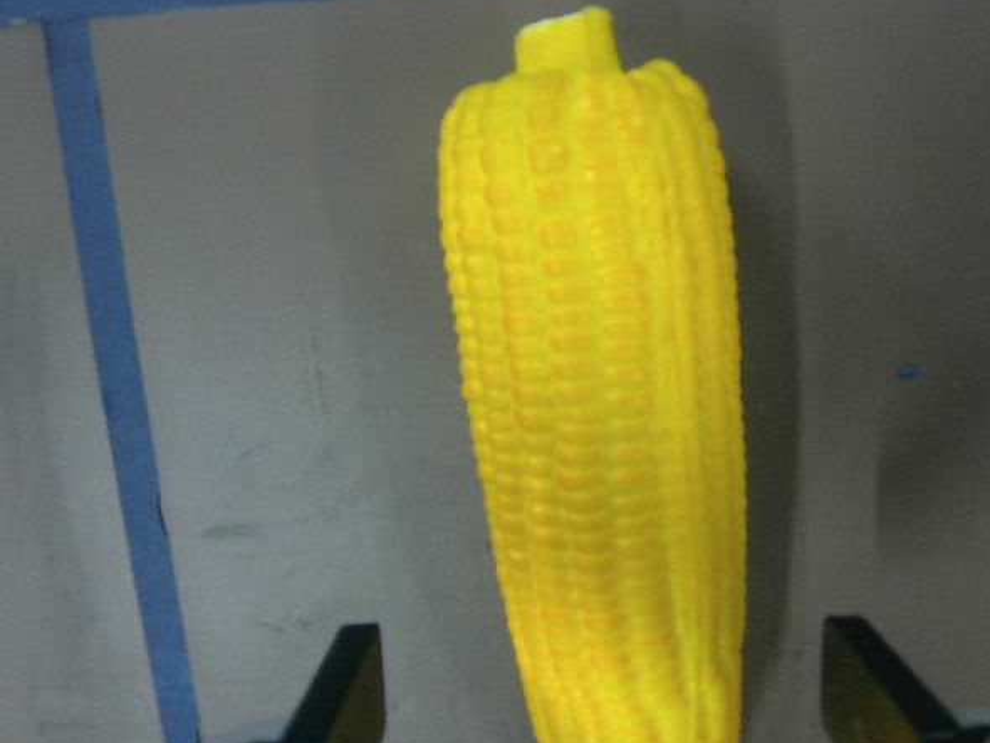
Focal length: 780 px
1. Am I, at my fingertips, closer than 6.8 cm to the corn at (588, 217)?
No.
